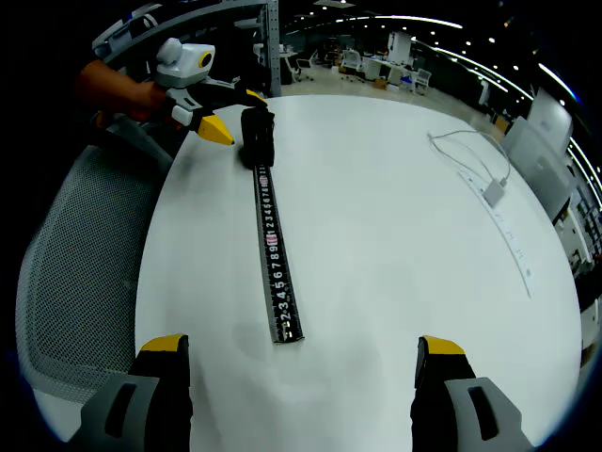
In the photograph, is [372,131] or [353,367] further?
[372,131]

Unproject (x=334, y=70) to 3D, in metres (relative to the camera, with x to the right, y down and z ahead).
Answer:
(0.723, -4.002, 3.379)

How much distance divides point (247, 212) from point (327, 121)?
10.49 inches

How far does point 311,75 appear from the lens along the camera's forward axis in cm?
309.3

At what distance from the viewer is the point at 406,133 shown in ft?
1.14

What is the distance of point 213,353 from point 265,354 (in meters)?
0.05

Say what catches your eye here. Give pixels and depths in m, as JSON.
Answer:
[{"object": "blade", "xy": [273, 254], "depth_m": 0.186}, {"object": "case", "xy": [256, 137], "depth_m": 0.257}]

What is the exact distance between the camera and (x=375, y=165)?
27.7cm

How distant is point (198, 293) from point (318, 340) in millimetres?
124

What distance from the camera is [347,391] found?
0.428 ft

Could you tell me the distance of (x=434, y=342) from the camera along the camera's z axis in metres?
0.08

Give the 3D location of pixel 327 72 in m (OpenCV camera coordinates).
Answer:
(0.549, -3.823, 3.310)

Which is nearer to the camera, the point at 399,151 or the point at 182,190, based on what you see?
the point at 182,190

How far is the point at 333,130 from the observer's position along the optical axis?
0.33 metres

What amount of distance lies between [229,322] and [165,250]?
0.13 meters

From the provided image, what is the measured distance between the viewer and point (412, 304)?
169 mm

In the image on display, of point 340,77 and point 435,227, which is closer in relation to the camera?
point 435,227

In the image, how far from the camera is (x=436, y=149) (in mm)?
322
